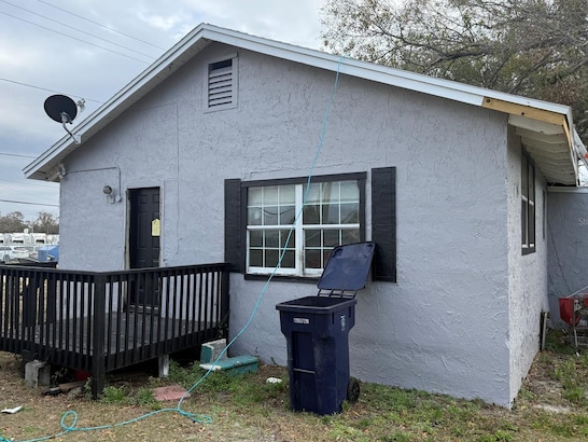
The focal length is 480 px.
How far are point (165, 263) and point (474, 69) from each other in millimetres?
10497

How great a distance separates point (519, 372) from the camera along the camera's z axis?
5.61 meters

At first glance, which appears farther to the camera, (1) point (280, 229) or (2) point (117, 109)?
(2) point (117, 109)

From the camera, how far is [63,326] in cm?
568

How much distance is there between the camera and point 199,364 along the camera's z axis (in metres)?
6.16

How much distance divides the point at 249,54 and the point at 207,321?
3.82 meters

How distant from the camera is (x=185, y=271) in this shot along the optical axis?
6.19m

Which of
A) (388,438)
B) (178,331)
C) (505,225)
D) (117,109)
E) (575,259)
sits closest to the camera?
(388,438)

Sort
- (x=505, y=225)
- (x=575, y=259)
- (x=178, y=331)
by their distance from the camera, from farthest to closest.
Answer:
1. (x=575, y=259)
2. (x=178, y=331)
3. (x=505, y=225)

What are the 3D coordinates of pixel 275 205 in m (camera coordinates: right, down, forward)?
(-0.26, -0.22, 6.63)

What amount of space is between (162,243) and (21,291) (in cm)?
210

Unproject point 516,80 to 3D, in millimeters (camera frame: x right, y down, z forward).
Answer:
(5857, -3709, 12938)

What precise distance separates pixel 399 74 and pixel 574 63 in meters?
8.62

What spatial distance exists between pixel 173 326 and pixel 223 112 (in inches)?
124

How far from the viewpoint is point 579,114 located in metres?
12.9

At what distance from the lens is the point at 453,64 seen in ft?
45.4

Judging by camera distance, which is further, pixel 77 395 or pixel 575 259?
pixel 575 259

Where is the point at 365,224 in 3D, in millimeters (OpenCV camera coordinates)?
(871, 46, 5916)

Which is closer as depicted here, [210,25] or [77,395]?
[77,395]

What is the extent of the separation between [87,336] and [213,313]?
1887mm

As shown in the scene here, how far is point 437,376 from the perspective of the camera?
5.42 meters

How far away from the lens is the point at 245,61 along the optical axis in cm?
691

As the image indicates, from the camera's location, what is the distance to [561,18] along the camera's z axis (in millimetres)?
11036
